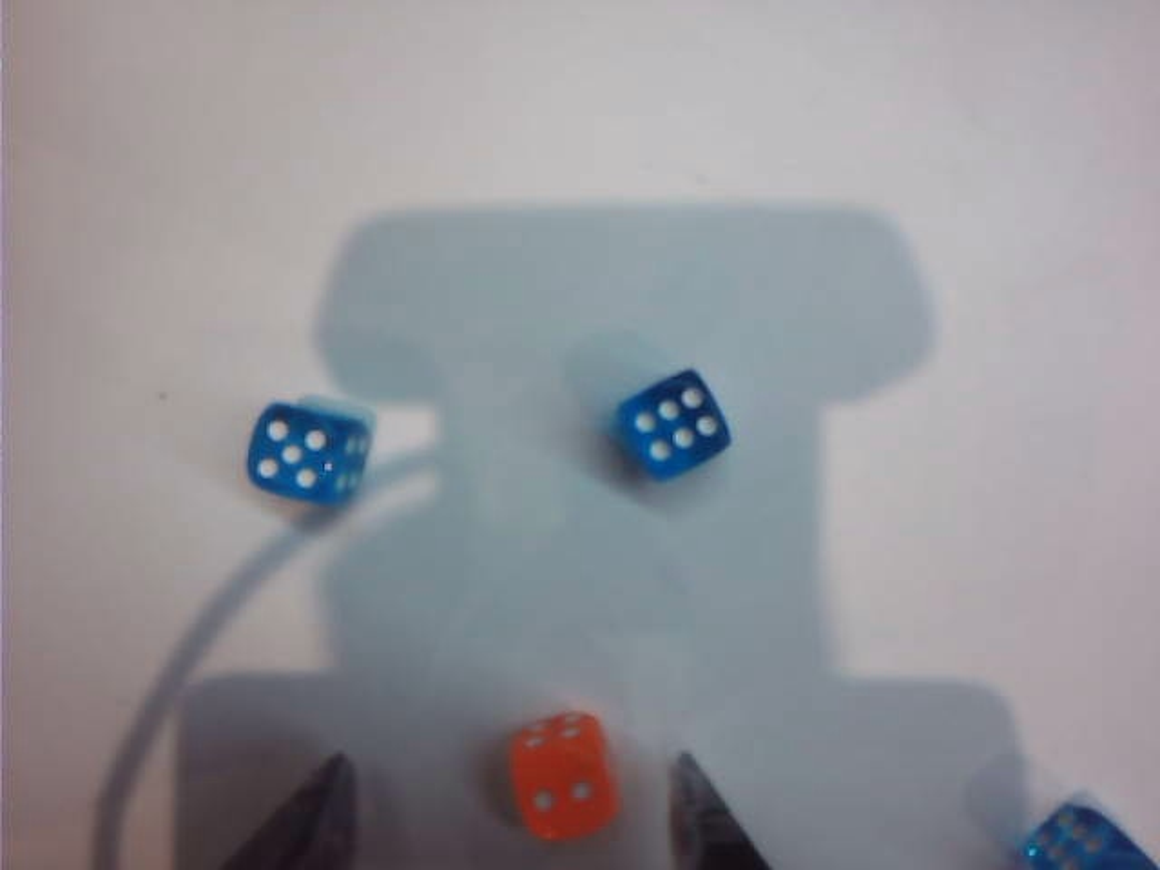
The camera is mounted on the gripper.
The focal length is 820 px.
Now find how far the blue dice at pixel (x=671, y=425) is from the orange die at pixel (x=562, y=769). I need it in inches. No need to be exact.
Straight line: 2 in.

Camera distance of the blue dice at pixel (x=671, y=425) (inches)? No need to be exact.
Around 4 in.

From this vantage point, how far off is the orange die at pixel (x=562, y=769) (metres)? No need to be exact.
About 0.10 m.

